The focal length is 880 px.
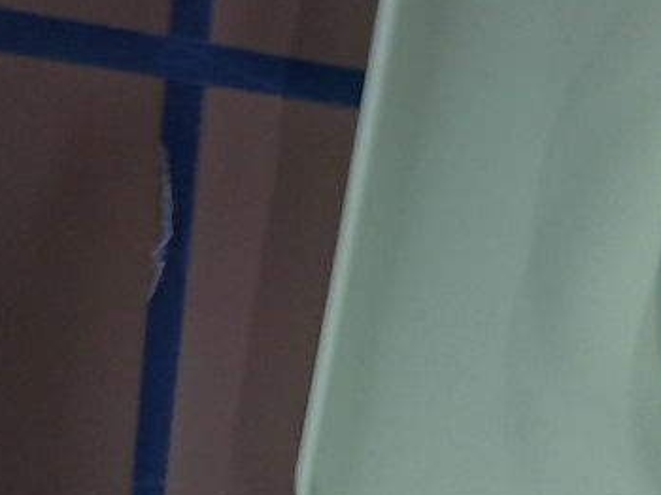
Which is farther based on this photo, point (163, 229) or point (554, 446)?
point (554, 446)

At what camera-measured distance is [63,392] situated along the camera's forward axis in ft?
0.736

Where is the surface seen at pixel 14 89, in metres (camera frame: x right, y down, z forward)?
(-0.073, -0.036, 0.203)

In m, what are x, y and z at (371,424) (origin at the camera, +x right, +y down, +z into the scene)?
(0.012, 0.050, 0.250)

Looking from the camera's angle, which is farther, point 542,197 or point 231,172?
point 542,197

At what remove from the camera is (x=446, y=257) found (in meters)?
0.247

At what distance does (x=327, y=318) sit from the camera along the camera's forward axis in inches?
9.15

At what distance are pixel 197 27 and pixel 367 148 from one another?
0.052 metres

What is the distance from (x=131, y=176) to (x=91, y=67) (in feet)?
0.089

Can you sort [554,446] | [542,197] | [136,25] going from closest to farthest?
[136,25] < [542,197] < [554,446]

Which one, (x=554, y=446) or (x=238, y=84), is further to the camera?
(x=554, y=446)

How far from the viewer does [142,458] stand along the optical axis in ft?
0.772

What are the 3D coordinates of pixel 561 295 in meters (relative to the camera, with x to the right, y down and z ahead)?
(0.067, 0.014, 0.261)

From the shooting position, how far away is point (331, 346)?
0.234 meters

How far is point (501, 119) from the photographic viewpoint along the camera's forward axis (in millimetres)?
242

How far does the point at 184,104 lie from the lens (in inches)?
8.49

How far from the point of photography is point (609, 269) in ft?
0.864

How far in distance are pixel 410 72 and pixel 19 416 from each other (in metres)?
0.134

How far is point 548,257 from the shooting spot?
25.7cm

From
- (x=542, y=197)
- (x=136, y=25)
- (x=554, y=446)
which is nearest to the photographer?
(x=136, y=25)

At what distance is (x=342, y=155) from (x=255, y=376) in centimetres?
6.4

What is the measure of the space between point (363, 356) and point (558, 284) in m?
0.061
